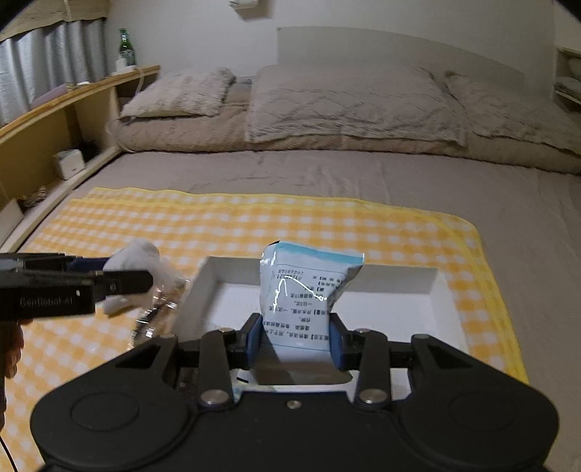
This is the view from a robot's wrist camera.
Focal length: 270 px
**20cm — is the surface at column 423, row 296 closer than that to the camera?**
No.

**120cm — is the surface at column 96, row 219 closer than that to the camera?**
Yes.

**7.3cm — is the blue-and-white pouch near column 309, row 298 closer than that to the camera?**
No.

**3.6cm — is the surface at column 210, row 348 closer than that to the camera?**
No.

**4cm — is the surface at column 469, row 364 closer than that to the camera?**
No.

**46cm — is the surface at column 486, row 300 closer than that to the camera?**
Yes.

